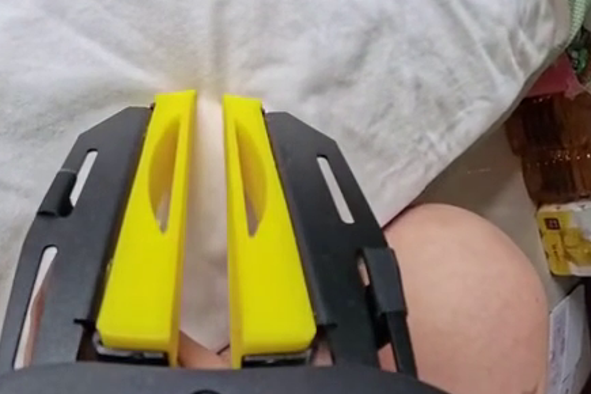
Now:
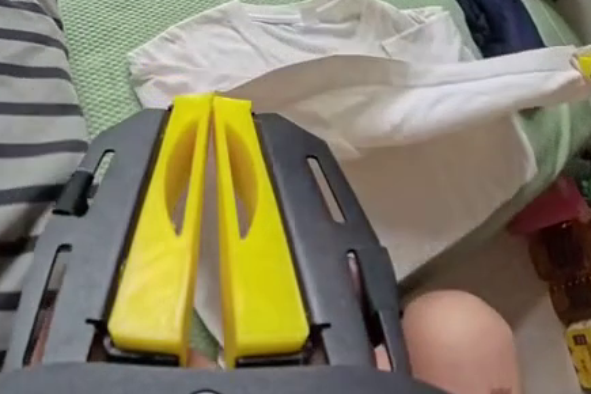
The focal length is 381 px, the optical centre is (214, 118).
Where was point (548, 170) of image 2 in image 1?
[563, 31]
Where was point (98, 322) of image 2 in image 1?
on the gripper
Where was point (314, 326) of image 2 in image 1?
on the gripper
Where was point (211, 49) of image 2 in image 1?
out of view
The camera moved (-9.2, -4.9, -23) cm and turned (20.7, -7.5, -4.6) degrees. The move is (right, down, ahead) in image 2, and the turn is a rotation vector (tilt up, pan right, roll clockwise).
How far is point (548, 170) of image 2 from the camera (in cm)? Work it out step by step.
Same point in image 1: (563, 31)
Lens distortion: too large to triangulate
Estimated depth: about 59.9 cm
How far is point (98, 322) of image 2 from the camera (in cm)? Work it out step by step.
Same point in image 1: it moves with the camera, so can't triangulate
Estimated depth: about 6.3 cm
